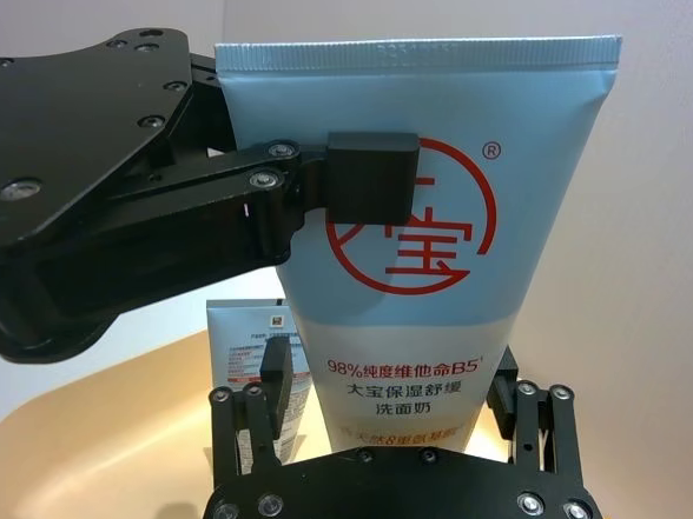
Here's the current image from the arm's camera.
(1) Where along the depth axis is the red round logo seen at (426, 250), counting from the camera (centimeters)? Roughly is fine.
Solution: Around 11 cm.
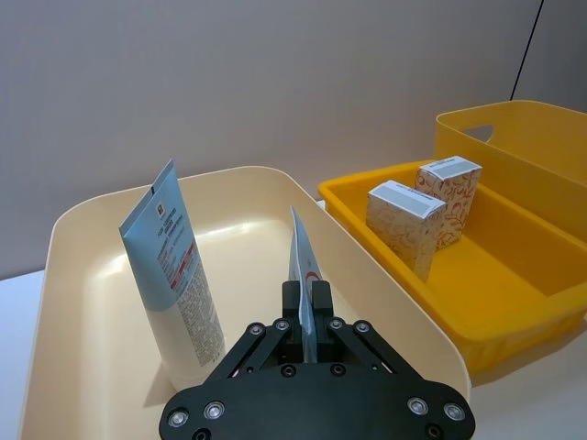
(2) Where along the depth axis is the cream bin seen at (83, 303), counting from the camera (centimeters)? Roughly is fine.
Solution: Around 35 cm.
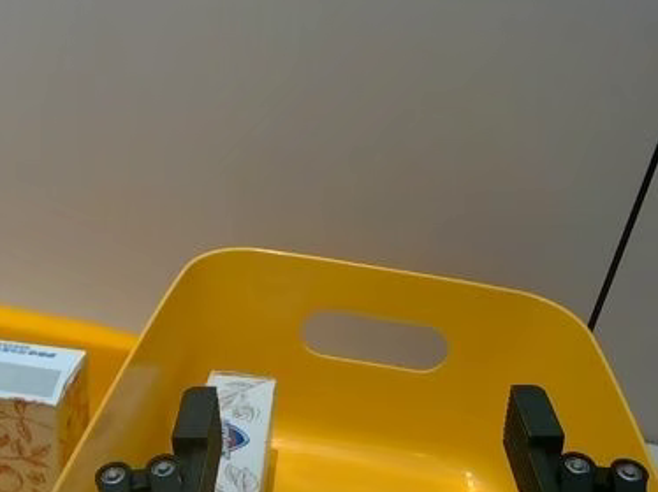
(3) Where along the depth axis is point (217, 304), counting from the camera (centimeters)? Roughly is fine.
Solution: Around 36 cm.
